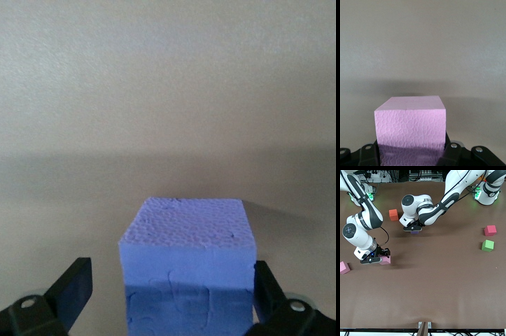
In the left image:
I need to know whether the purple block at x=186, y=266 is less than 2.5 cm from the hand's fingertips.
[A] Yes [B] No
B
